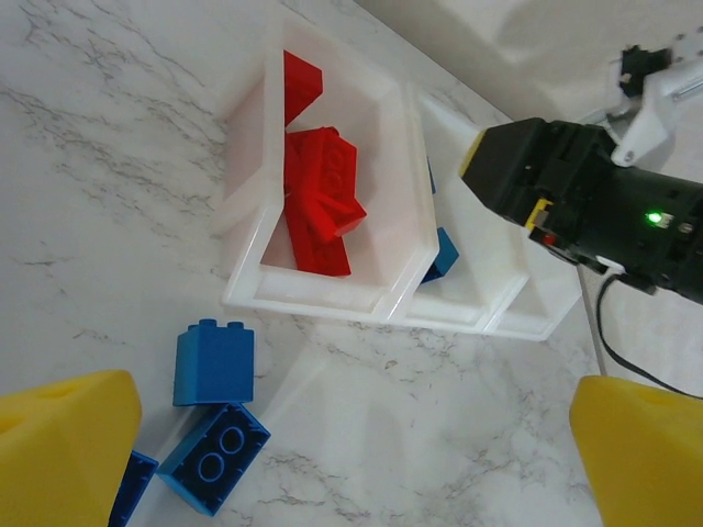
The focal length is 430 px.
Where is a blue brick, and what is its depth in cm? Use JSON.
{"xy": [205, 466], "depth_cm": 21.1}
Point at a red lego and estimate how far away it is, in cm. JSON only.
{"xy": [301, 76], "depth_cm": 27.4}
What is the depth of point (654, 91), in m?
0.233
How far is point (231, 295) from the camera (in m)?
0.233
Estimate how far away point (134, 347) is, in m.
0.225
